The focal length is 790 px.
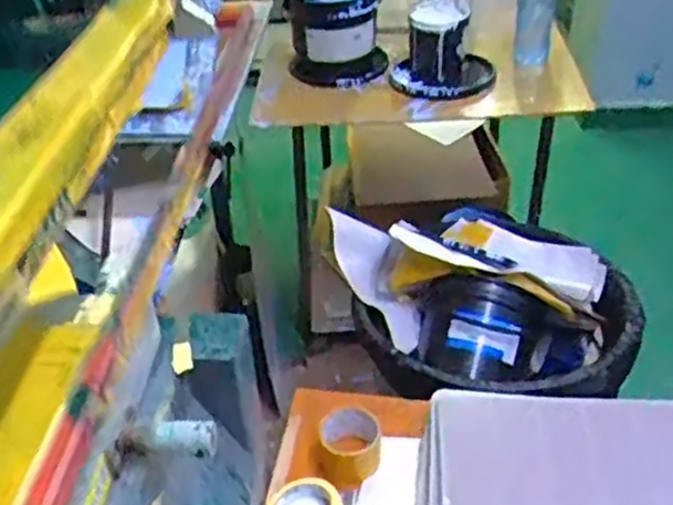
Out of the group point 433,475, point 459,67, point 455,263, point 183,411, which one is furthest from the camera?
point 459,67

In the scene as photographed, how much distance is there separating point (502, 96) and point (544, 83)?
88 mm

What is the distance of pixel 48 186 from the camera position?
0.430 m

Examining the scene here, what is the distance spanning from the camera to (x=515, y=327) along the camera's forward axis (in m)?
1.424

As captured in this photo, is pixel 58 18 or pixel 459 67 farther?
pixel 459 67

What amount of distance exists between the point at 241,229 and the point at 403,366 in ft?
2.442

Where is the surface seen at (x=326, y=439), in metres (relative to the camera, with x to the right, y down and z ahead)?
(-0.014, 0.258, 1.088)

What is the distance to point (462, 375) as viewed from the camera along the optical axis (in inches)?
58.65

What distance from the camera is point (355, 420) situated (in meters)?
1.102

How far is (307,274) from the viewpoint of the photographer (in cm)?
204.8

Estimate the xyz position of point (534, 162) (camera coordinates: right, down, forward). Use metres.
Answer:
(0.497, -0.225, 2.022)

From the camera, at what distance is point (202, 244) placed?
2219mm

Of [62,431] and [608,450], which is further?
[608,450]

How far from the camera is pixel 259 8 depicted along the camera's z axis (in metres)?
2.024

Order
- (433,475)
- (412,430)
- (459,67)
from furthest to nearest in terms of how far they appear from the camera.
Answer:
(459,67)
(412,430)
(433,475)

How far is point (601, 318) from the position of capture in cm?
145.5

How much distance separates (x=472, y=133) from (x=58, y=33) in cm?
174.3

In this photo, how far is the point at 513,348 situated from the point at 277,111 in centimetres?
79.5

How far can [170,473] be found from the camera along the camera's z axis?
0.822 m

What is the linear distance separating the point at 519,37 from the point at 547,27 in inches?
4.18

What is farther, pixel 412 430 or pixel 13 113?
pixel 412 430

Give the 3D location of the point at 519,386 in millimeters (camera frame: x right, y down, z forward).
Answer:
(327, 239, 1423)

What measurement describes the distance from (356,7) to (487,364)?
2.485 feet
